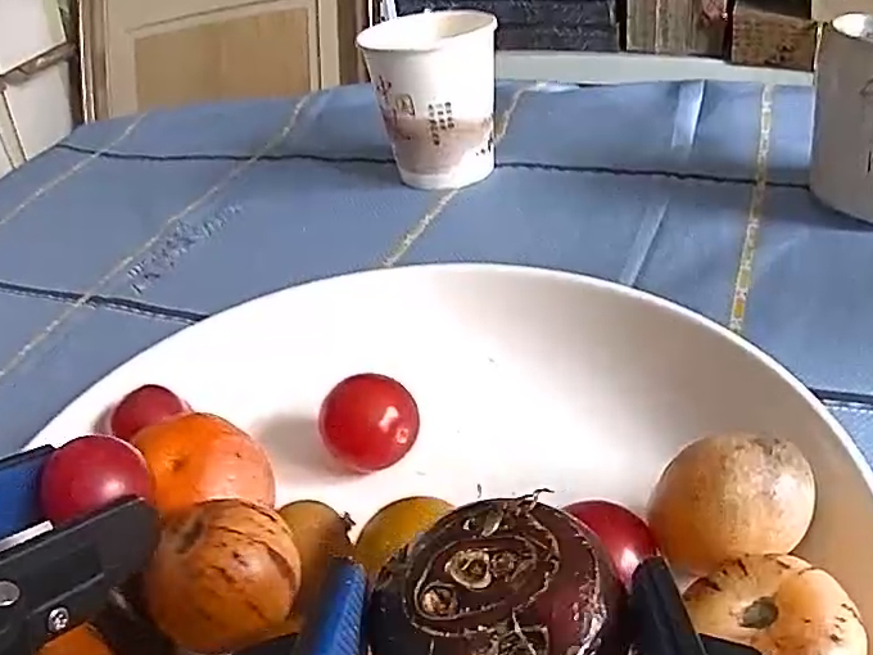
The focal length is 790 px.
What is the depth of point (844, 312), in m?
0.29
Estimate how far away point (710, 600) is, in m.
0.16
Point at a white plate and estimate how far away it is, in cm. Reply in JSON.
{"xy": [571, 387], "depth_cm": 25.7}
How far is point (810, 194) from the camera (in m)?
0.37
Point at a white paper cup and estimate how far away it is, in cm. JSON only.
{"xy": [429, 62], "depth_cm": 36.2}
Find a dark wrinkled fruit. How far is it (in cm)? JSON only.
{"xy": [500, 636], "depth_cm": 10.7}
